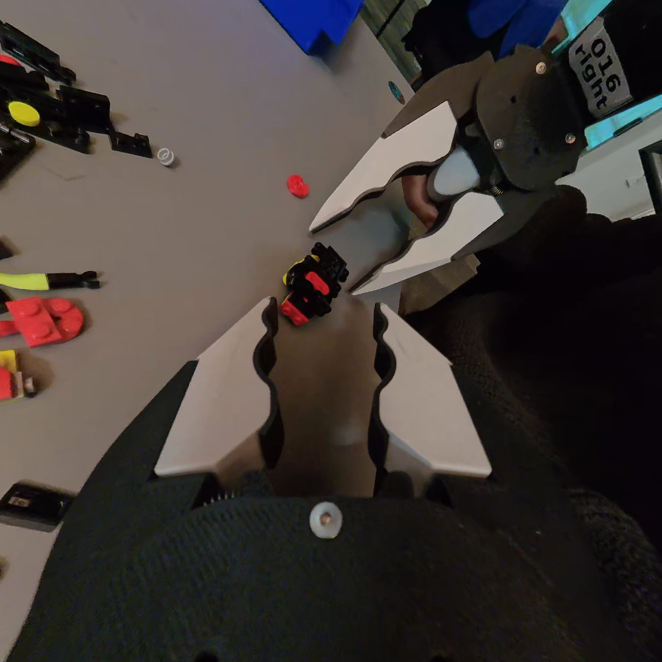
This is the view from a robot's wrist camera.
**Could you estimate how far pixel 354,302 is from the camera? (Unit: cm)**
about 20.4 centimeters

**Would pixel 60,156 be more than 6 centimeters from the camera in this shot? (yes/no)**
yes

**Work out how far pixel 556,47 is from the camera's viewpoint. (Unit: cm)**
about 375.6 centimeters

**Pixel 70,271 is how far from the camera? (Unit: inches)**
about 4.2 inches

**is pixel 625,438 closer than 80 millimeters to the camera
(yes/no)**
no

